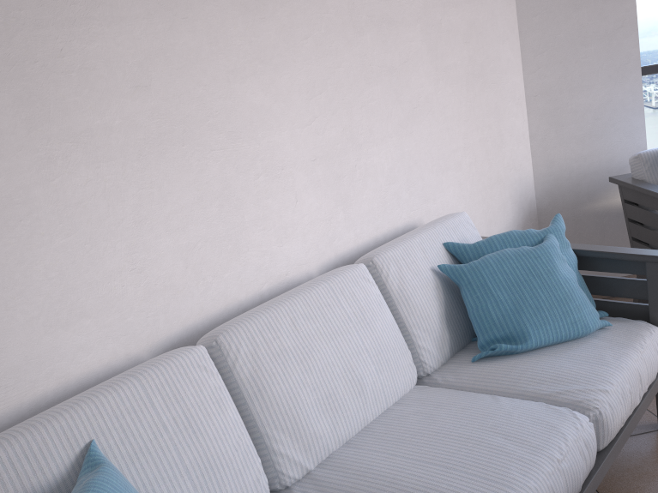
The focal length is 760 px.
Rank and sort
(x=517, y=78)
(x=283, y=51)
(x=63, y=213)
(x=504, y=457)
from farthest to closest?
1. (x=517, y=78)
2. (x=283, y=51)
3. (x=504, y=457)
4. (x=63, y=213)

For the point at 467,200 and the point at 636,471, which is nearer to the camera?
the point at 636,471

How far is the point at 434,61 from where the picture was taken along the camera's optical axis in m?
2.95

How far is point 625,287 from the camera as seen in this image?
8.45 ft

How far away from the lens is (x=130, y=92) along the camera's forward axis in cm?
177

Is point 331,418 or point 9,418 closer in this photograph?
point 9,418

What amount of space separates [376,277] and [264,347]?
561 mm

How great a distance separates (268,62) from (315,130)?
0.28 m

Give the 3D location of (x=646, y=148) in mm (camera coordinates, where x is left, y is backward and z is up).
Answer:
(-1554, -3800, 481)

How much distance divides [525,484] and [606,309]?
1133mm

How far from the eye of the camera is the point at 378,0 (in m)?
2.63

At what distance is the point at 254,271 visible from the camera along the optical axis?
2134 mm

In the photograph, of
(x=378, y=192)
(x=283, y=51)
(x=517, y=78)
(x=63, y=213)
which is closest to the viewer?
(x=63, y=213)

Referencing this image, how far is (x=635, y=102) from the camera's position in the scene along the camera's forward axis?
3.74m

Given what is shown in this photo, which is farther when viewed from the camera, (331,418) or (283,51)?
(283,51)

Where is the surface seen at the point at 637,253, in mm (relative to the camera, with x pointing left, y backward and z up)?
(-989, -2499, -21)

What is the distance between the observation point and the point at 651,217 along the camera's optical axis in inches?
132

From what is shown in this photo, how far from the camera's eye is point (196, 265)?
195cm

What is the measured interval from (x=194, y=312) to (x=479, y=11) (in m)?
2.02

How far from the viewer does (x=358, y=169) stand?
254 cm

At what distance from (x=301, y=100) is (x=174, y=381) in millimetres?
1017

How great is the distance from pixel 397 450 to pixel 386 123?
4.07 feet

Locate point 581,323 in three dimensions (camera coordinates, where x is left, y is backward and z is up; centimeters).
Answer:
(-76, -235, -23)
